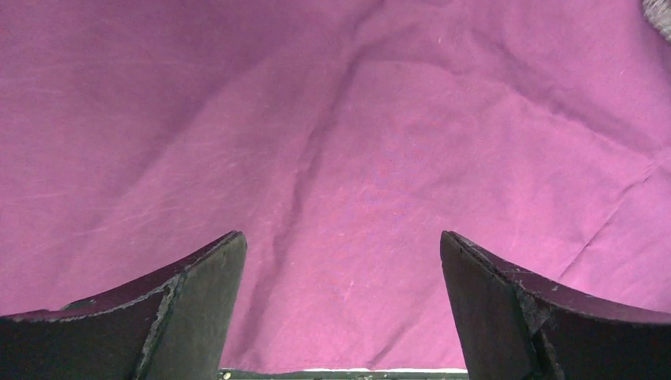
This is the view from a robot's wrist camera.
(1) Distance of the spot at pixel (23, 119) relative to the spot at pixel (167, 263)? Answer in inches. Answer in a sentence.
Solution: The vector from the spot at pixel (167, 263) to the spot at pixel (23, 119) has a length of 4.1 in.
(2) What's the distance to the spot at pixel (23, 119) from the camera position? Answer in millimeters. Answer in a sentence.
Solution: The z-distance from the camera to the spot at pixel (23, 119) is 157 mm.
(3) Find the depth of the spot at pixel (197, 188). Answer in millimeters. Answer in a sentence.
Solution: Measured from the camera, the spot at pixel (197, 188) is 198 mm away.
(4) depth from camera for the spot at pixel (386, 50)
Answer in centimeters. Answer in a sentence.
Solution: The range from the camera to the spot at pixel (386, 50) is 19.1 cm.
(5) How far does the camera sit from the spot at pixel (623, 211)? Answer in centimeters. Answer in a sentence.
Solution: Along the camera's viewing axis, the spot at pixel (623, 211) is 33.7 cm out.
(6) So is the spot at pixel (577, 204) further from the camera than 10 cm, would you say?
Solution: yes
